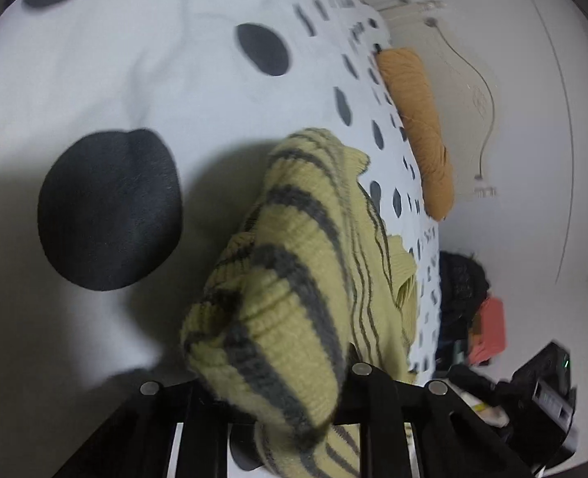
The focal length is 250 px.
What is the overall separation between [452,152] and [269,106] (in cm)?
184.3

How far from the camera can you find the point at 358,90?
0.42 meters

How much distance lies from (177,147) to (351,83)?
0.39m

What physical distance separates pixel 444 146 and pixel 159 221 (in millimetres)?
1248

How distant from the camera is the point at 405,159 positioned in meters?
0.75

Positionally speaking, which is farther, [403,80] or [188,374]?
[403,80]

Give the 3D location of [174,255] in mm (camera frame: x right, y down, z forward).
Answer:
(-53, 7, 102)

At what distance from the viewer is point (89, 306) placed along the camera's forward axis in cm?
6.9

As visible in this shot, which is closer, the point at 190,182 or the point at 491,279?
the point at 190,182

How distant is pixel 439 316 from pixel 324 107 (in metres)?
1.01

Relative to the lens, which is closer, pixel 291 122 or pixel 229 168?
pixel 229 168

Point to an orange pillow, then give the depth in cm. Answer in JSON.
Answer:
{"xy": [417, 116], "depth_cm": 88.8}

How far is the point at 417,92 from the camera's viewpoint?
84.7 cm

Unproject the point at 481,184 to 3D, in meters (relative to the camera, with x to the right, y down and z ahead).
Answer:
(1.428, -0.443, 1.517)

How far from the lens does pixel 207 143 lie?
12.5 centimetres

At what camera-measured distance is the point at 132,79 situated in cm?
8.7

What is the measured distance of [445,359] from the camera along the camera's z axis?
1.51m

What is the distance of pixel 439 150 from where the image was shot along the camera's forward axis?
3.154 feet
